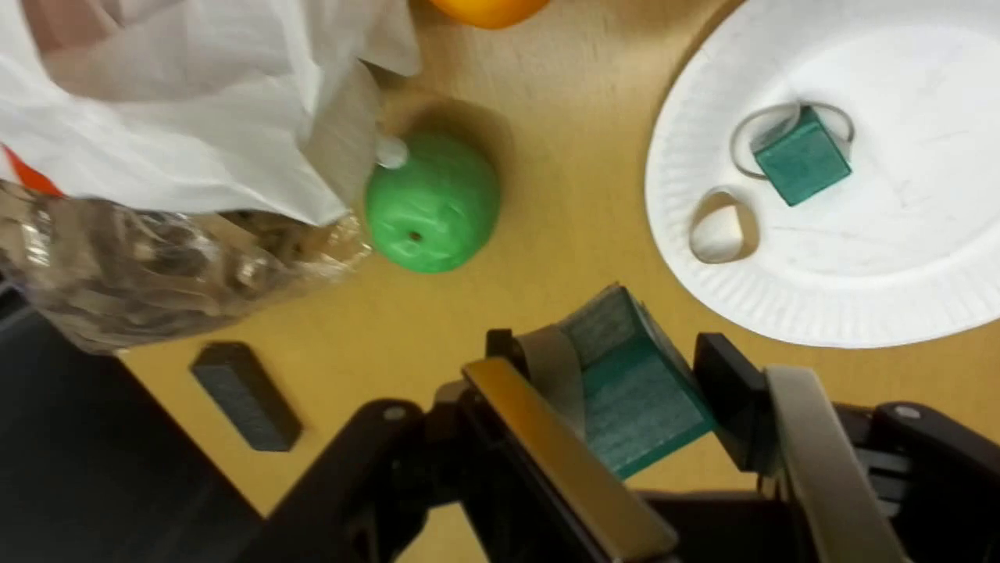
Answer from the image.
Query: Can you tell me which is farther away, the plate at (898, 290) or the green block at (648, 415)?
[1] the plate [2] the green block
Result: 1
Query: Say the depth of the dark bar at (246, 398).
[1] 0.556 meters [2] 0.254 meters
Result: 1
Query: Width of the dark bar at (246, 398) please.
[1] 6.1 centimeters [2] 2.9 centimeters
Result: 1
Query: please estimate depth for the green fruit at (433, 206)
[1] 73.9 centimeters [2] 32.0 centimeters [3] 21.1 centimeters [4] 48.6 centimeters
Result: 2
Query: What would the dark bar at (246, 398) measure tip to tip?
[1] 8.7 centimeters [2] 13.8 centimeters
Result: 2
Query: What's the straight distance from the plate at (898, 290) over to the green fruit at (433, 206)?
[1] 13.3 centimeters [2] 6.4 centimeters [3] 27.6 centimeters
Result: 3
